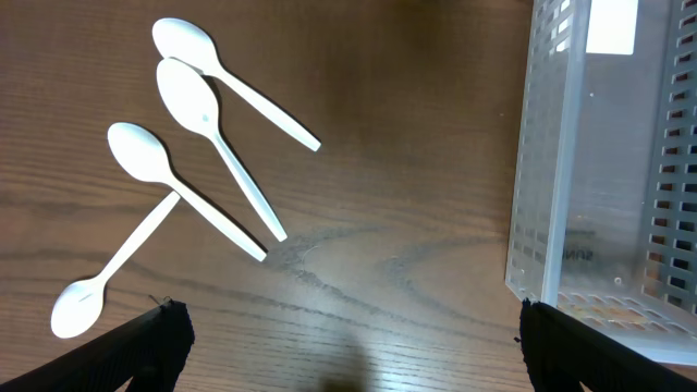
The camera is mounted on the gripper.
<question>To put the white handle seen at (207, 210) dead centre, is aiming the camera a bit more to the left the correct fix?
(a) yes
(b) no</question>
<answer>a</answer>
<question>If the left side of the image is trimmed away right up to the gripper, is the white handle removed?
(a) no
(b) yes</question>
<answer>b</answer>
